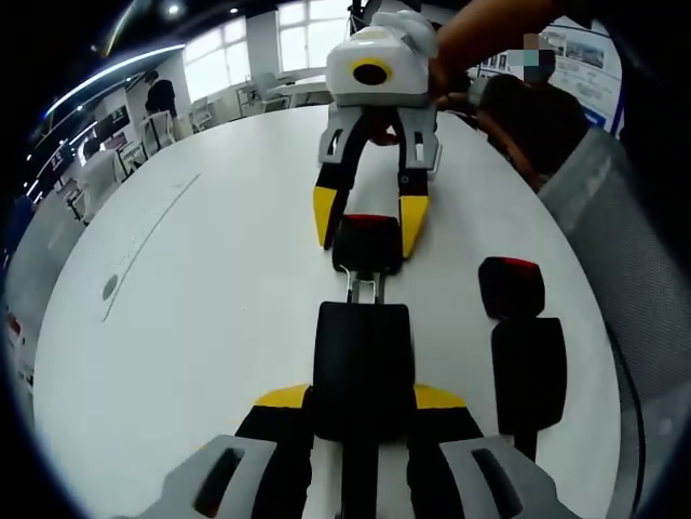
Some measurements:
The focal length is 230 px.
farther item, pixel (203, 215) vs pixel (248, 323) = Pixel (203, 215)
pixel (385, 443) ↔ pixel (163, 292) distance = 23 cm
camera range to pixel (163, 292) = 16 cm
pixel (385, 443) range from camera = 10 cm
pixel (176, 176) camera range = 33 cm
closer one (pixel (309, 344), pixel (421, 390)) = Pixel (421, 390)
